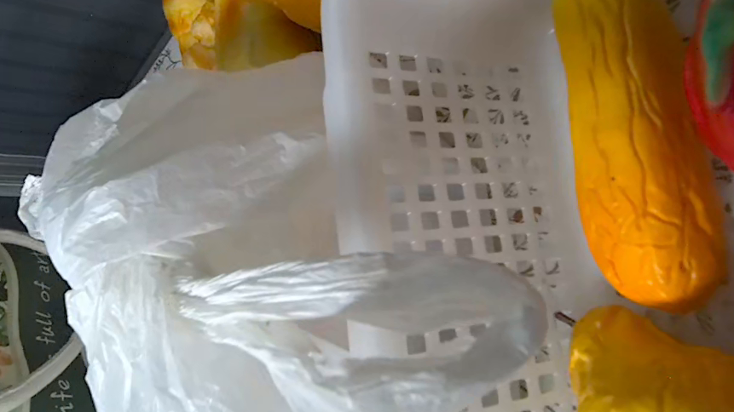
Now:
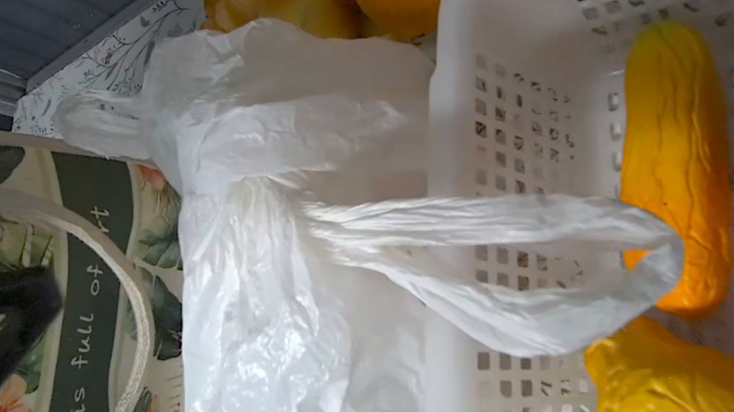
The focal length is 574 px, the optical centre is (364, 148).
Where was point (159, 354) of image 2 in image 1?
out of view
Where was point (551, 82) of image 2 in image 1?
[482, 57]
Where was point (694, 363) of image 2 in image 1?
[667, 380]
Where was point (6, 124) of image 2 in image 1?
hidden
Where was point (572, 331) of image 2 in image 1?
out of view
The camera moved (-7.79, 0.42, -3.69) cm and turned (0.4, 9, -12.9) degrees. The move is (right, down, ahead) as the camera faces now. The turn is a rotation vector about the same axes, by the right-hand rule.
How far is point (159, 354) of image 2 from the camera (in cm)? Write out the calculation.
Same point in image 1: out of view, so can't triangulate
Depth ≈ 46.9 cm
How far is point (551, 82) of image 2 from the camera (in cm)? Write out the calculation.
Same point in image 1: (482, 57)
Lens distortion: small
Without the rotation = (482, 57) rotated by (-0.4, -9, 12.9) degrees = (407, 81)
Shift in x = 407 - 551 = -144 px
Pixels from centre = 407 - 364 = 43 px
Depth = (focal length * move right - pixels from centre * move ahead) / shift = (574 * (-7.79) - 43 * (-3.69)) / (-144) = (-4471.46 - (-158.67)) / (-144) = -4312.79 / (-144) = 29.9 cm
